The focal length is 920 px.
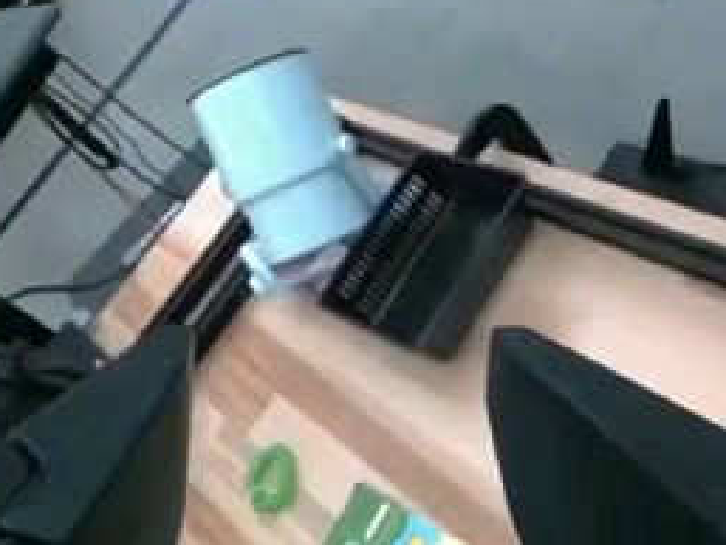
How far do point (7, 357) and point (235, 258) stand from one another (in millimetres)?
235

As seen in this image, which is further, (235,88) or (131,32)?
(131,32)

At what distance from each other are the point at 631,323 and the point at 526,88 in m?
1.465

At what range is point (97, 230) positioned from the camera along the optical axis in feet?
8.642

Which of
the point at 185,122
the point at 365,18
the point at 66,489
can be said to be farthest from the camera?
the point at 185,122

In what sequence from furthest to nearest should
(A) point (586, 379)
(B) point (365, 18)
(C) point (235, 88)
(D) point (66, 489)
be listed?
(B) point (365, 18), (C) point (235, 88), (A) point (586, 379), (D) point (66, 489)

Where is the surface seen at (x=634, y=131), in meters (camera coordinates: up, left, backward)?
(0.274, -0.513, -1.814)

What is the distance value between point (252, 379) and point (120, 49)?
8.912ft

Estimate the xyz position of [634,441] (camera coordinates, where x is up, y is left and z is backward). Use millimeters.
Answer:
(-13, -21, -78)

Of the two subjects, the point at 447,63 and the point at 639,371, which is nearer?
the point at 639,371

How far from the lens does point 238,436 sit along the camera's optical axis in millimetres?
773

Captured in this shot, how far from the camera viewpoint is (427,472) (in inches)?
26.01

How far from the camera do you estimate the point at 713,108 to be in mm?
1744

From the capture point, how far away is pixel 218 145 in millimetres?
720

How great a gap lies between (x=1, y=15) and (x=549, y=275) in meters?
0.898

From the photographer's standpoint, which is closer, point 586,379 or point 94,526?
point 94,526

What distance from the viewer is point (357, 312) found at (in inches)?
28.67

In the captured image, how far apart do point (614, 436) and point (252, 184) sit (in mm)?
652

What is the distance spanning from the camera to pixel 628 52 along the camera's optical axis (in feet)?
6.311

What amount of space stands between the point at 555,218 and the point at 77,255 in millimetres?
2146

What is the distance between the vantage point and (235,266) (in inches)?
34.08

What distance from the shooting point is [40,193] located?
9.734 feet

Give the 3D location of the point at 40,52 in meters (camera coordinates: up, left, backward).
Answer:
(0.284, 0.417, -1.129)
